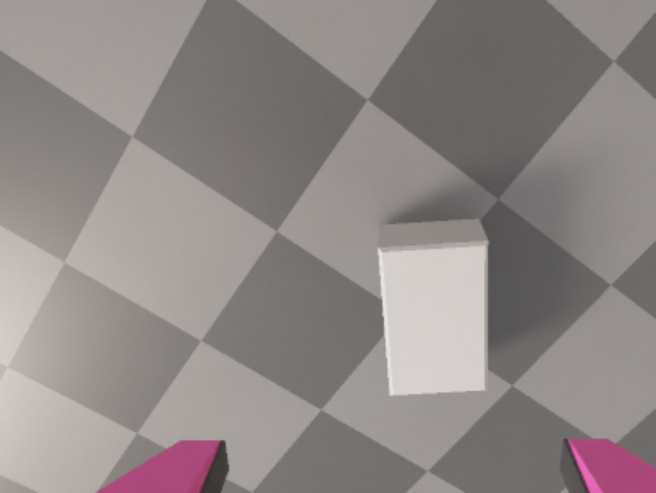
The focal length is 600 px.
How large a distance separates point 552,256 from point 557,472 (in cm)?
8.9

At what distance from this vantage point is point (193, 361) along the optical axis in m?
0.206

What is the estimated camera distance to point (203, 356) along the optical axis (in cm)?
20.5

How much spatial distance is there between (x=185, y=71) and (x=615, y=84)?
0.118m

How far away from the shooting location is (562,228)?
0.580ft

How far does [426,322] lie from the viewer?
16.9 centimetres

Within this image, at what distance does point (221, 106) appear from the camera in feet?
0.572

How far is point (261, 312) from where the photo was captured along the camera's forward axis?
19.7cm

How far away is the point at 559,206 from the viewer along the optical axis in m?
0.174

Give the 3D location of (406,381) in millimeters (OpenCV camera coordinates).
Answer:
(24, 41, 177)

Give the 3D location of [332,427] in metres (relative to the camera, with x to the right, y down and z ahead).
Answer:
(0.002, 0.066, 0.212)

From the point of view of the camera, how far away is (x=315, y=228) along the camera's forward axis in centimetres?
18.5

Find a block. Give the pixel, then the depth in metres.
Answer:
[435, 305], 0.167 metres
